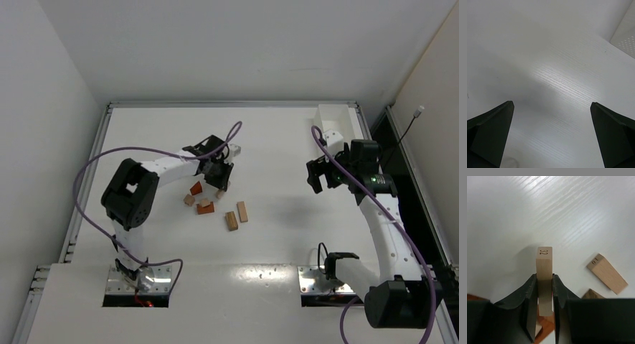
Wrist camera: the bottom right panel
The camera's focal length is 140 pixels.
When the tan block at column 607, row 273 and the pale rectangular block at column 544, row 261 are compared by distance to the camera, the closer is the pale rectangular block.
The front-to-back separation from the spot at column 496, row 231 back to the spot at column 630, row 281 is 8.3 centimeters.
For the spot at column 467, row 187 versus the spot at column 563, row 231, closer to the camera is the spot at column 467, row 187.
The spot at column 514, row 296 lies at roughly 8.5 centimeters from the camera.
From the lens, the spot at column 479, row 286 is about 16.6 centimeters away.
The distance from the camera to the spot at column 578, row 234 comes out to 17.0 centimeters.
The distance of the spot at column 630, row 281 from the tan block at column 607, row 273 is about 6.8 centimeters.
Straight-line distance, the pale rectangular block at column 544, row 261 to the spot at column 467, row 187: 9.7 centimeters.
